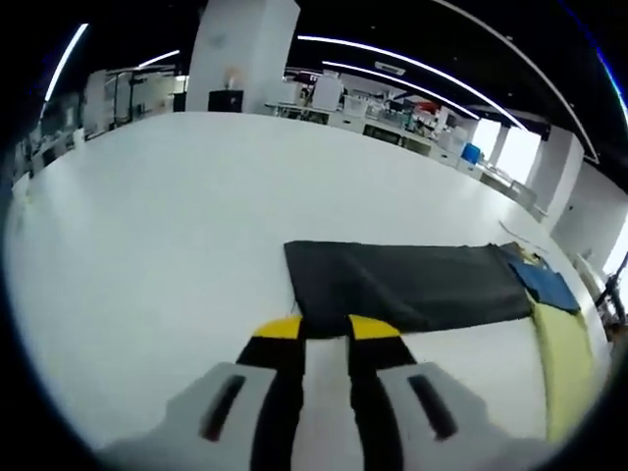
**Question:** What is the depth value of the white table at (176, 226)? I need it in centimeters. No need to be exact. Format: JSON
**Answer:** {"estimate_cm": 17}

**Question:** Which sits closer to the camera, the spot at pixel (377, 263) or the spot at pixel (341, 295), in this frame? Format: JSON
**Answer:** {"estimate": "spot at pixel (341, 295)"}

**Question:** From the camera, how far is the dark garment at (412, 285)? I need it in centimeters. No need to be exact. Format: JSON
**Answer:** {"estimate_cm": 17}

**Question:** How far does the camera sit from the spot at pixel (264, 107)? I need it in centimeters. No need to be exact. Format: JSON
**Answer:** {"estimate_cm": 224}

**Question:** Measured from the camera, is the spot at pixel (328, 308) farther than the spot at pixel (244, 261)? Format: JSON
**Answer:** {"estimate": false}

